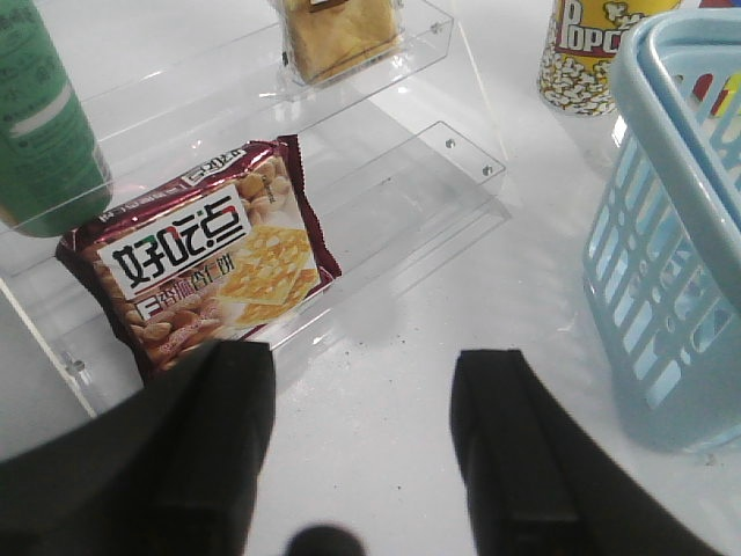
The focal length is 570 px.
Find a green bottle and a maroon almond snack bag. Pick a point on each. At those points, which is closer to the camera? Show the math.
Green bottle: pixel (54, 174), depth ≈ 29.7 cm
Maroon almond snack bag: pixel (202, 260), depth ≈ 32.8 cm
Comparison: 29.7 < 32.8
Closer to the camera: green bottle
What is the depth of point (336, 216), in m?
0.476
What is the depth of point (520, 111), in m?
0.566
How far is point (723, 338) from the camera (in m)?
0.269
